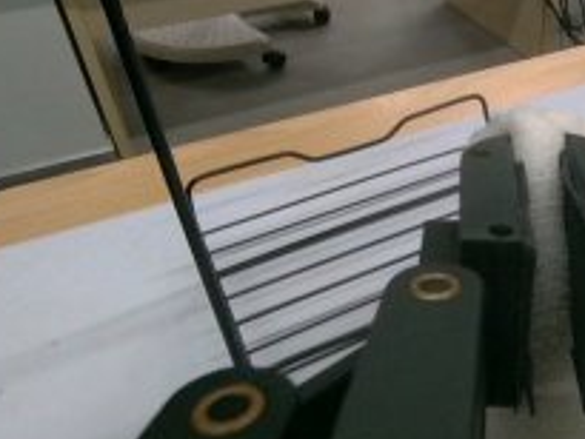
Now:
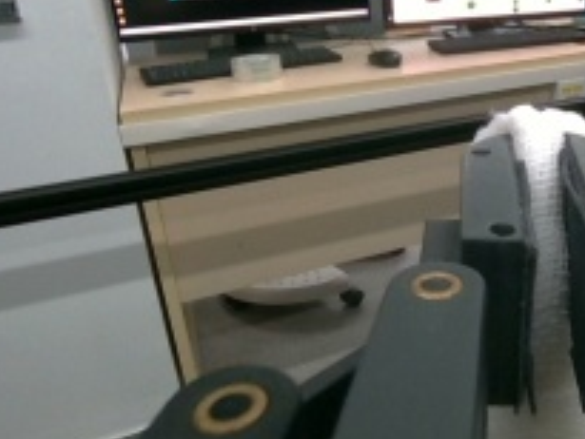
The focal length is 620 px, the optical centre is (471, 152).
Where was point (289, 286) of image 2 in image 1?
[209, 45]
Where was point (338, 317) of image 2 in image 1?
[261, 79]
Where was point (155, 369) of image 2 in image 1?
[72, 104]
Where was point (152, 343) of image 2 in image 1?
[66, 75]
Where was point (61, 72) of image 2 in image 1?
out of view
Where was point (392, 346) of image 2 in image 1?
on the gripper
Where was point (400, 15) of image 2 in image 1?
out of view
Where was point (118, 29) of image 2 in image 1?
out of view
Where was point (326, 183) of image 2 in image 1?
out of view
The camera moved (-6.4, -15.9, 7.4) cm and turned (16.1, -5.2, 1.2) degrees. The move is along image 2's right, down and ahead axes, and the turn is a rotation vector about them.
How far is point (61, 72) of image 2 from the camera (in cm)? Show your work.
Match in image 1: out of view, so can't triangulate
Depth ≈ 101.4 cm
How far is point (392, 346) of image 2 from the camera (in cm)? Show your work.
Match in image 1: it moves with the camera, so can't triangulate
Depth ≈ 6.0 cm
